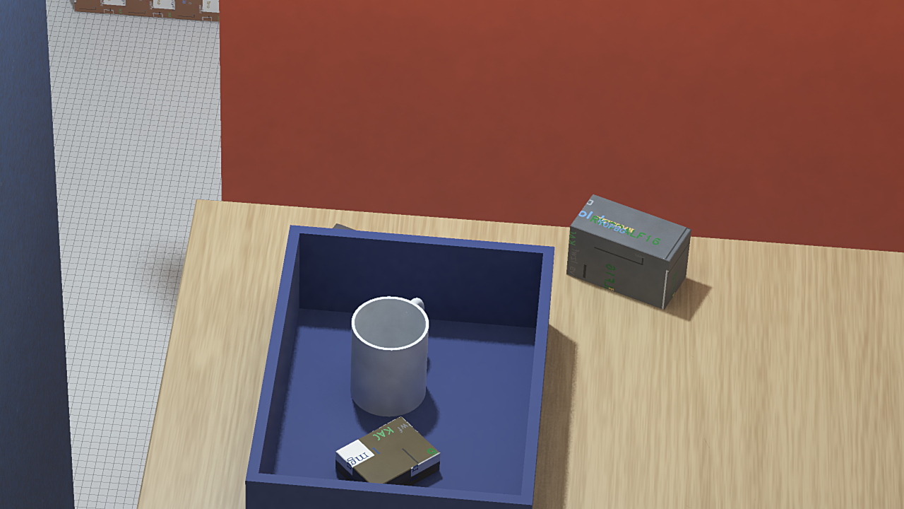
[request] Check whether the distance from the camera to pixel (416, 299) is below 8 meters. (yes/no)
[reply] Yes
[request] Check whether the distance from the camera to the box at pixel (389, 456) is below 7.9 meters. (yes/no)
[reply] Yes
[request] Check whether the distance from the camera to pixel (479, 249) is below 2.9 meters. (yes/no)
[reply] No
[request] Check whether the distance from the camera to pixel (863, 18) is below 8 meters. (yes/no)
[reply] Yes
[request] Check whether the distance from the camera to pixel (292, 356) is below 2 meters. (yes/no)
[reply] No
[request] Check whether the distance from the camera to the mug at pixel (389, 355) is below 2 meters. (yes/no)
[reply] No
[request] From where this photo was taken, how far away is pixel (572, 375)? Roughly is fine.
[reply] Approximately 3.8 meters
